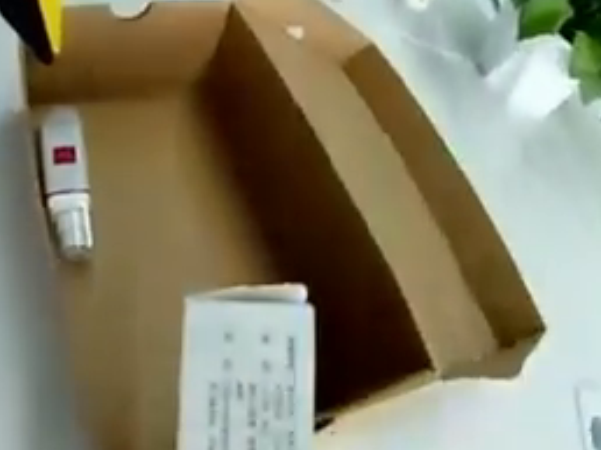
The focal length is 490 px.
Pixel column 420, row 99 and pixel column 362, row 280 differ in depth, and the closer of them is pixel column 362, row 280.
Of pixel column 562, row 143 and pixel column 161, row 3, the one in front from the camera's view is pixel column 161, row 3.
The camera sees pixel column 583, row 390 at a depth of 15.0 in.
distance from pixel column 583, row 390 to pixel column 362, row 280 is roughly 11.1 in
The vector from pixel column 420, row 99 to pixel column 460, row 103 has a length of 2.6 in.
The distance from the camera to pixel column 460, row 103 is 21.8 in.
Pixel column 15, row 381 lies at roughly 8.8 in from the camera.
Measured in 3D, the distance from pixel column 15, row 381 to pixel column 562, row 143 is 27.3 in.
